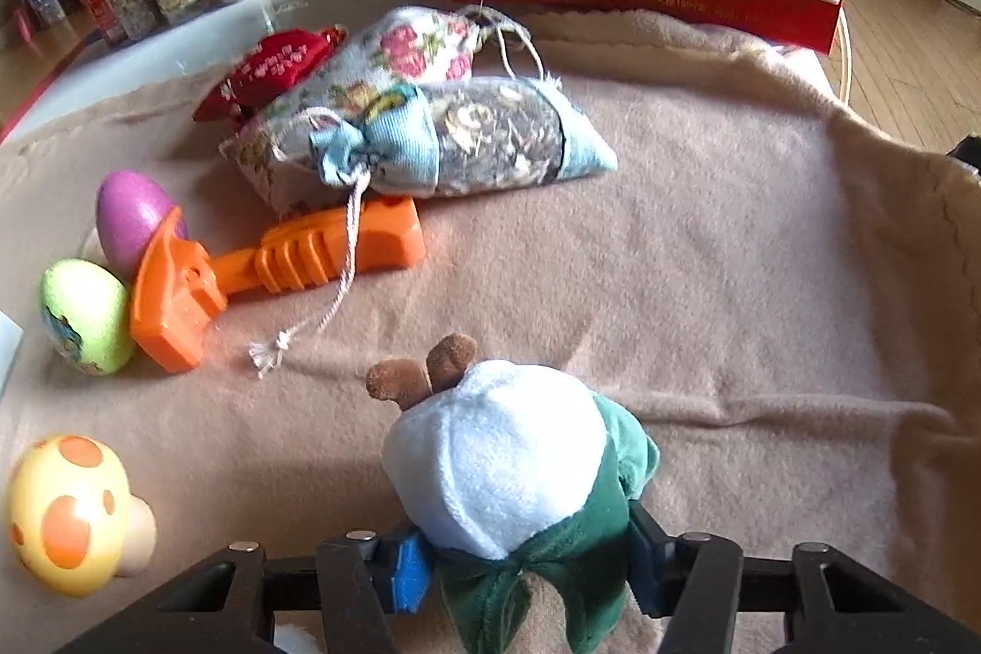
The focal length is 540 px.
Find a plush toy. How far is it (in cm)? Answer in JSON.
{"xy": [517, 468], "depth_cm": 10.4}
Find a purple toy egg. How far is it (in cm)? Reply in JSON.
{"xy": [133, 205], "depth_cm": 19.8}
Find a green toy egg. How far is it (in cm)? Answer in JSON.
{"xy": [81, 295], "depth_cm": 17.6}
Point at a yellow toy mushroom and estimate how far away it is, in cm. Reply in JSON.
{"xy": [81, 474], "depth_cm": 14.0}
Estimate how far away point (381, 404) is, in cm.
20.4
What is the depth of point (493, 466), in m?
0.104
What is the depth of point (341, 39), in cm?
29.1
